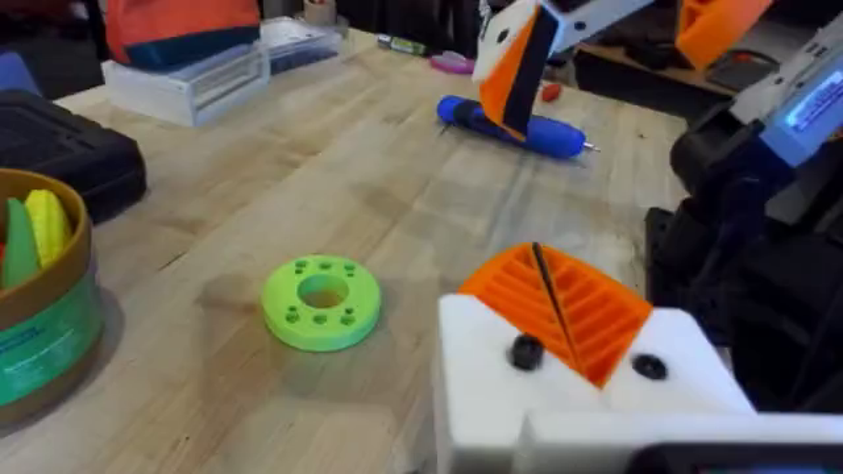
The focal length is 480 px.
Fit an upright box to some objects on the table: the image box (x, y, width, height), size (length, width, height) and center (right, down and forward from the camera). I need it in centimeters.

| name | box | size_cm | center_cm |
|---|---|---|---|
| green round plastic disc | [262, 254, 119, 98] | [8.4, 8.2, 2.0] | [-7.5, 5.2, 36.4] |

